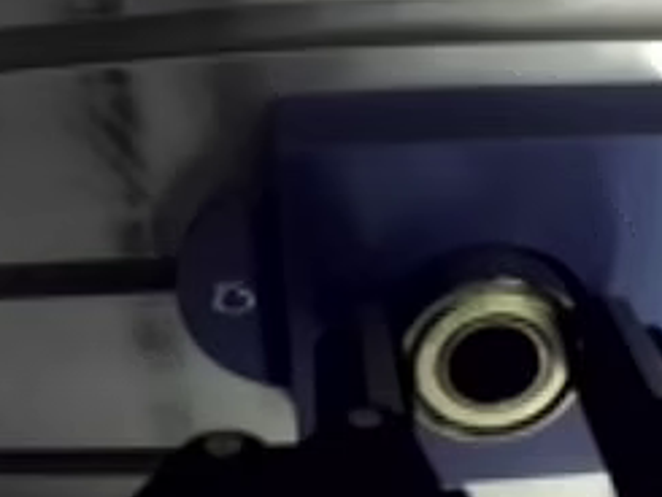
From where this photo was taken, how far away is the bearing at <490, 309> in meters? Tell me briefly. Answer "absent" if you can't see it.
Seen from the camera, the bearing at <490, 309> lies at a depth of 0.171 m.
